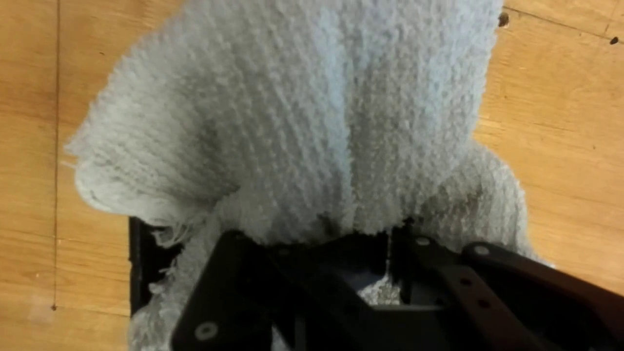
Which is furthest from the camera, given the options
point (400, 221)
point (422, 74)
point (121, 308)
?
point (121, 308)

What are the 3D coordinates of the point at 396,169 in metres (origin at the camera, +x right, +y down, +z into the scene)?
(0.029, -0.003, 0.125)

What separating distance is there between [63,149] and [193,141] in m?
0.192

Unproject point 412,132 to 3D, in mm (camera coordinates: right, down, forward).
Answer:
(33, -15, 121)

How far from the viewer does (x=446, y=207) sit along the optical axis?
0.131 m

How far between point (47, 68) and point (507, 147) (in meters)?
0.341

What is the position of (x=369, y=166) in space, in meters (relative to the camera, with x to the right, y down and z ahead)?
(0.020, -0.004, 0.125)

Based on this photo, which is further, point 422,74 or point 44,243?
point 44,243

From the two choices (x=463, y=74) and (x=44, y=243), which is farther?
(x=44, y=243)

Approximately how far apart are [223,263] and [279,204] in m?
0.027

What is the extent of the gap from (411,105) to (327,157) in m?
0.032

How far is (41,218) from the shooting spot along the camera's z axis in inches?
10.70

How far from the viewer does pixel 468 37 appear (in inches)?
4.59

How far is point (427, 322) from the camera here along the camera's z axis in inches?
3.55

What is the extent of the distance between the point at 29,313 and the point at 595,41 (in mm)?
491

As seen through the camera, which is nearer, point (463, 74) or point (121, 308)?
point (463, 74)

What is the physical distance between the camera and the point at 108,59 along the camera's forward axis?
0.244 m

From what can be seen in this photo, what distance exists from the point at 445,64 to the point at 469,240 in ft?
0.199

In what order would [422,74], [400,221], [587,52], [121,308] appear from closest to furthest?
[422,74]
[400,221]
[587,52]
[121,308]

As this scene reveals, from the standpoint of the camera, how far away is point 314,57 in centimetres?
10.9

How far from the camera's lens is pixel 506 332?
7.6 cm

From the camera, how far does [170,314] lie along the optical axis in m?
0.129

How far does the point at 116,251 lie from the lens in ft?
0.931
